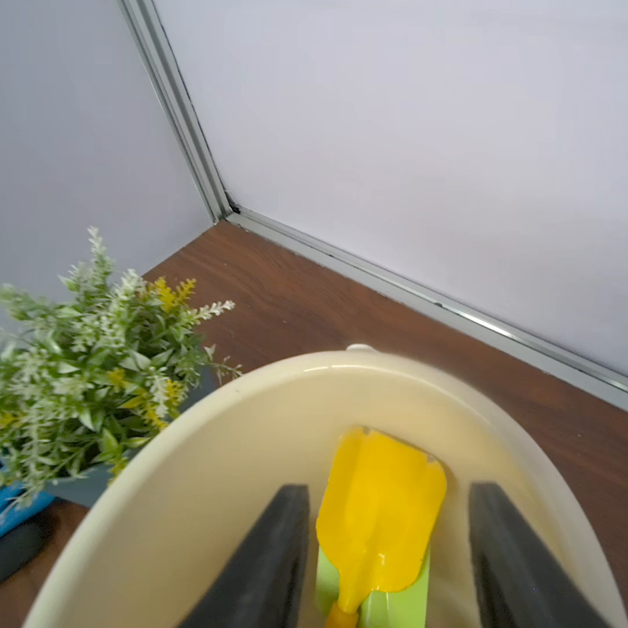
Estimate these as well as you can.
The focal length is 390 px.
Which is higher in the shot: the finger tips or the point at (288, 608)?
In the shot, the finger tips appear higher than the point at (288, 608).

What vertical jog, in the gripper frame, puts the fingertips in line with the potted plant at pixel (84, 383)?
The TCP, moving up or down in gripper coordinates to center on the potted plant at pixel (84, 383), needs to go 6 centimeters down.

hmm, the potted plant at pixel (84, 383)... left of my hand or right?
Left.

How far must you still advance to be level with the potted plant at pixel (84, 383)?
About 11 centimeters.

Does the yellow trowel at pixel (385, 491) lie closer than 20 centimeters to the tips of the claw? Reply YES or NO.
YES.

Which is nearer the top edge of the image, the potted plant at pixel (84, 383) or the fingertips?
The potted plant at pixel (84, 383) is nearer the top of the image than the fingertips.

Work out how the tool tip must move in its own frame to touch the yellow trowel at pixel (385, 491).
Right by 1 centimeter, down by 9 centimeters and forward by 7 centimeters.

